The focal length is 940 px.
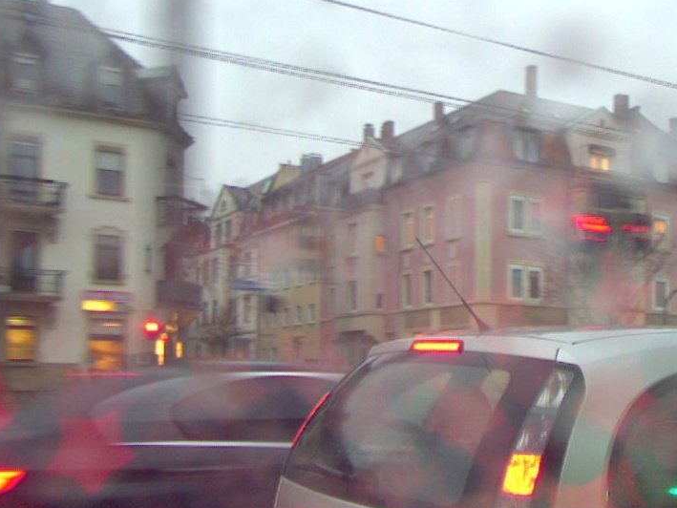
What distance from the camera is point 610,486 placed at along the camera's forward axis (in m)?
2.26

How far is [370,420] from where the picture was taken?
2.19m

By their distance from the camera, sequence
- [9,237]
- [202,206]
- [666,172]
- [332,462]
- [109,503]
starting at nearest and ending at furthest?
[332,462]
[109,503]
[202,206]
[9,237]
[666,172]

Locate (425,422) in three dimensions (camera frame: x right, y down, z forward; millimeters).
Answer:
(207, 382, 2184)

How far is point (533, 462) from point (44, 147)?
39565 mm

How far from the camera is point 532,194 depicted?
5058cm

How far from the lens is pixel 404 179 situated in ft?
182

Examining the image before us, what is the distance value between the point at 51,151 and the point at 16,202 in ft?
9.63

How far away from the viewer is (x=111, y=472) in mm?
4648

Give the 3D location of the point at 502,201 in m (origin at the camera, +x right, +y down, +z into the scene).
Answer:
(8.68, -2.57, 49.55)

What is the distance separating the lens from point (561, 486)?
236cm

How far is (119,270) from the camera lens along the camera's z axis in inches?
1590

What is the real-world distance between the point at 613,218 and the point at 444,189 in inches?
1610

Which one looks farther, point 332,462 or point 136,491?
point 136,491

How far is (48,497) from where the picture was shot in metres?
4.49

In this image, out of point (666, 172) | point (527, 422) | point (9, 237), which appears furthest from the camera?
point (666, 172)

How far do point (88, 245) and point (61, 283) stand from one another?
1843 mm

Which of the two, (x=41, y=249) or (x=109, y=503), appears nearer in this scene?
(x=109, y=503)

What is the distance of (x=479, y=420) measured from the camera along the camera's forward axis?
7.35ft

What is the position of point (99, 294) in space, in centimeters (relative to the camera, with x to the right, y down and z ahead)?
(-984, 168, 3973)

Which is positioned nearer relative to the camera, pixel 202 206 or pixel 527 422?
pixel 527 422

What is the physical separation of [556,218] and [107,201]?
2397 centimetres

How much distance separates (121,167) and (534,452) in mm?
39974
